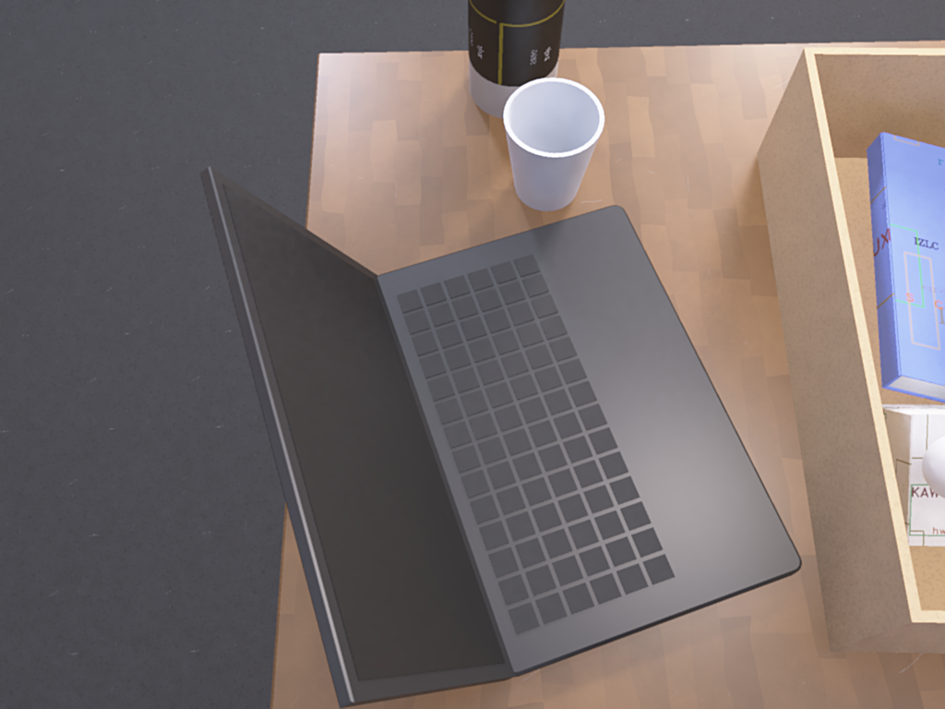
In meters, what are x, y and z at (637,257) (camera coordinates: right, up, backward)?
(0.128, 0.076, -0.686)

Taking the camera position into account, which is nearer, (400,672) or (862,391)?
(400,672)

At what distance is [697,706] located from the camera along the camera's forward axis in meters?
0.56

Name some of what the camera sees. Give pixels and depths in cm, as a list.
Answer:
- cup (551, 129): 71.0 cm

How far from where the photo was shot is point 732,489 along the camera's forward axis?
606 mm

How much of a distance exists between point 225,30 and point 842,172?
1.32 meters

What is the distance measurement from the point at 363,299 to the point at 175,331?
34.53 inches

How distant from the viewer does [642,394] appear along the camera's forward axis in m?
0.64

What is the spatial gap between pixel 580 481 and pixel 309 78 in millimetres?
1249

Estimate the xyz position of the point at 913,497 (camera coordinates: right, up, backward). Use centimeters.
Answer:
(27.0, -8.7, -54.0)

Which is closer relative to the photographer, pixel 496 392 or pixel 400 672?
pixel 400 672

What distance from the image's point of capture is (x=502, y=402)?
0.63 metres

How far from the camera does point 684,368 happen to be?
2.117 ft

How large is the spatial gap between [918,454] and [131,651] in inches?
41.30

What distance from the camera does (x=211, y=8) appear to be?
1716 mm

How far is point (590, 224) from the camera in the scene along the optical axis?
700 millimetres

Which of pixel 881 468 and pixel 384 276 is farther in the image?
pixel 384 276

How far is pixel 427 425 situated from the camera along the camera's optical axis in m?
0.63
